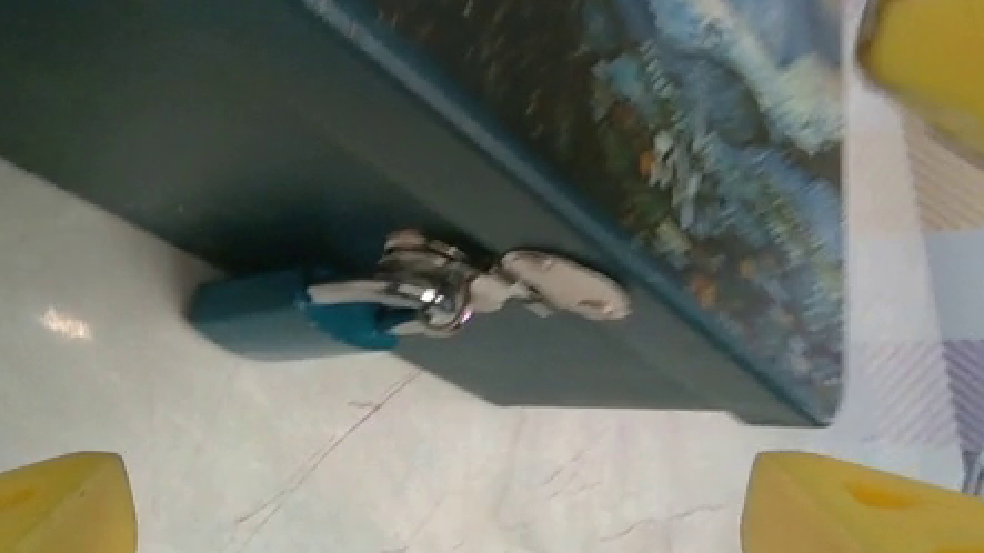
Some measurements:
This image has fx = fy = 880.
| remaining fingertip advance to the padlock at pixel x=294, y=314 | 4.0 cm |
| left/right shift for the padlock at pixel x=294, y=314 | left: 2.1 cm |
